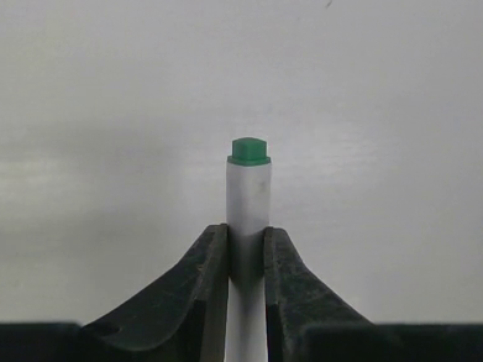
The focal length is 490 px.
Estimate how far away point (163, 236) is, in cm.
21.4
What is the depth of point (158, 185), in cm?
21.1
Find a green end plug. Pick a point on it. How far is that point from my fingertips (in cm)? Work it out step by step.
Where the fingertips would meet: at (247, 235), depth ≈ 14.9 cm
Green end plug: at (250, 150), depth ≈ 14.3 cm
Forward = object depth - fingertip depth = 14.3 - 14.9 = -0.6 cm
Right of the fingertips ≈ 0.1 cm
Down from the fingertips ≈ -2.6 cm
Distance = sqrt(forward^2 + right^2 + down^2) = sqrt((-0.6)^2 + 0.1^2 + (-2.6)^2) = 2.7 cm
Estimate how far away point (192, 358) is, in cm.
7.2
